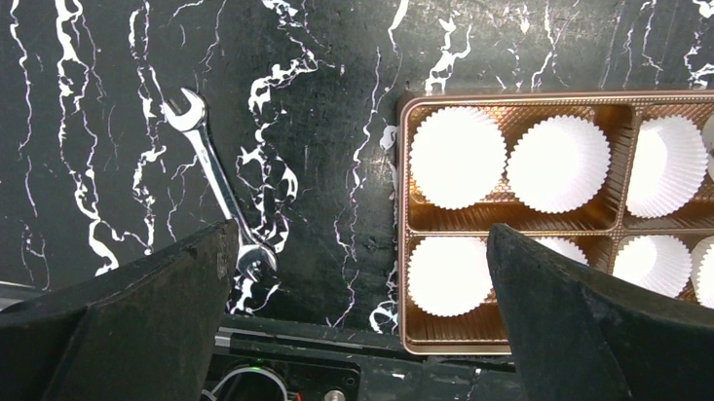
Packing a shelf left to right in the order shown in the photo, does the small spanner at <255, 254> go in before or after the white pleated cup at <559, 157>?
1. after
2. before
Answer: 2
In a left-right flipped copy of this image, is the small spanner at <255, 254> to the right or left of the gripper?
1. right
2. left
Answer: 1
If detections are sorted by top-left-origin y in descending order, which comes first, the small spanner at <255, 254> or the white pleated cup at <559, 157>?
1. the white pleated cup
2. the small spanner
Answer: 2
If a hook dragged the white pleated cup at <559, 157> horizontally until it reached the nearer side edge of the picture, would it move right or left?
1. right
2. left
Answer: 1
